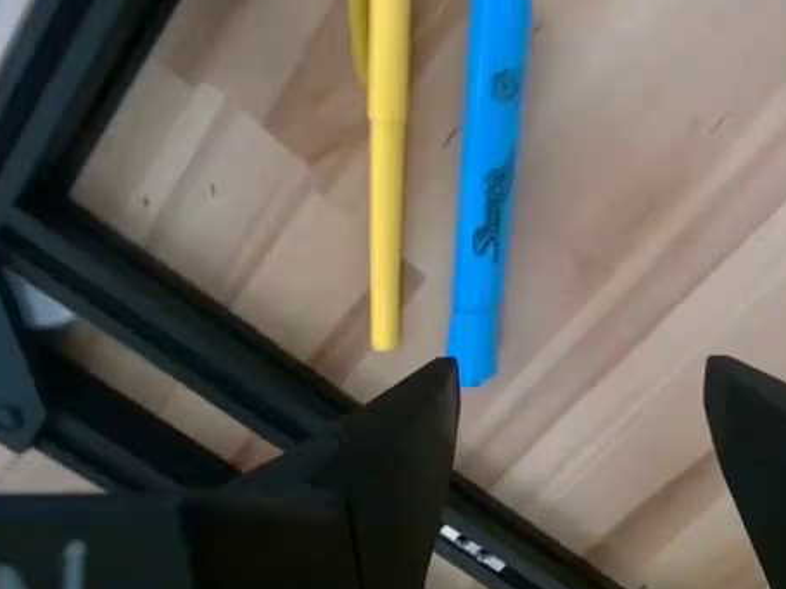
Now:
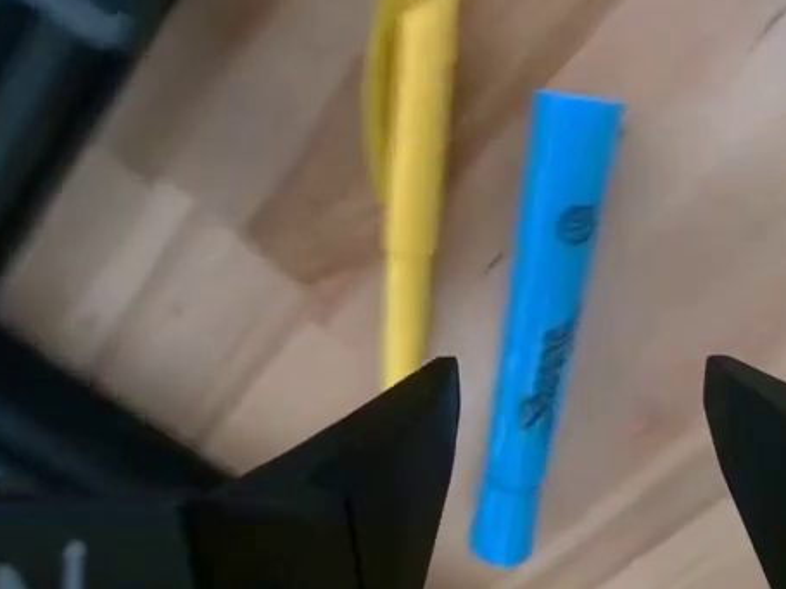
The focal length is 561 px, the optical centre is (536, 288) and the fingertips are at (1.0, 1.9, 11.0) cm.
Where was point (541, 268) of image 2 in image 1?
[483, 124]
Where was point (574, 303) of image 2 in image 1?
[510, 148]
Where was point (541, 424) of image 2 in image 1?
[492, 250]
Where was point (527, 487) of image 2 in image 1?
[486, 309]
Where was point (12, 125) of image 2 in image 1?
[101, 31]
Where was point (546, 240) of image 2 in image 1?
[485, 101]
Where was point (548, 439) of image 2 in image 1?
[499, 265]
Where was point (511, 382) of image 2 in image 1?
[466, 218]
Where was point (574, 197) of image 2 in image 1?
[504, 63]
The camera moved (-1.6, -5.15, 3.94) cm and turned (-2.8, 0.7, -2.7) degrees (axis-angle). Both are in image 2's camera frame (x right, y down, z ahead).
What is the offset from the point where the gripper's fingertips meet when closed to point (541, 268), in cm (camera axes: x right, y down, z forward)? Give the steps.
In image 1: (483, 124)
Lens distortion: small
With the camera's turn undone = (483, 124) rotated by (2.8, -0.7, 2.7) degrees = (484, 91)
Parallax in y = 91 - 268 = -177 px
Pixels from centre = 91 - 288 = -197 px
Depth = (focal length * move down - pixels from centre * move ahead) / parallax = (561 * (-5.15) - (-197) * 3.94) / (-177) = (-2889.15 - (-776.18)) / (-177) = -2112.97 / (-177) = 11.9 cm
Right of the camera = (x - centre x) * depth / focal length = (541 - 536) * 11.9 / 561 = 0.1 cm
Down from the camera = (y - centre y) * depth / focal length = (268 - 288) * 11.9 / 561 = -0.4 cm
From the fingertips = (right, down, depth) - fingertips = (0.1, -0.4, 11.9) - (1.0, 1.9, 11.0) = (-0.9, -2.3, 0.9) cm
Between the fingers? no
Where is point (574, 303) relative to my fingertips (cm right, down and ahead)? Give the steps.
In image 1: (510, 148)
Lens distortion: small
With the camera's turn undone = (510, 148) rotated by (2.8, -0.7, 2.7) degrees = (510, 117)
Parallax in y = 117 - 303 = -186 px
Pixels from centre = 117 - 288 = -171 px
Depth = (focal length * move down - pixels from centre * move ahead) / parallax = (561 * (-5.15) - (-171) * 3.94) / (-186) = (-2889.15 - (-673.74)) / (-186) = -2215.41 / (-186) = 11.9 cm
Right of the camera = (x - centre x) * depth / focal length = (574 - 536) * 11.9 / 561 = 0.8 cm
Down from the camera = (y - centre y) * depth / focal length = (303 - 288) * 11.9 / 561 = 0.3 cm
From the fingertips = (right, down, depth) - fingertips = (0.8, 0.3, 11.9) - (1.0, 1.9, 11.0) = (-0.2, -1.6, 0.9) cm
Between the fingers? maybe
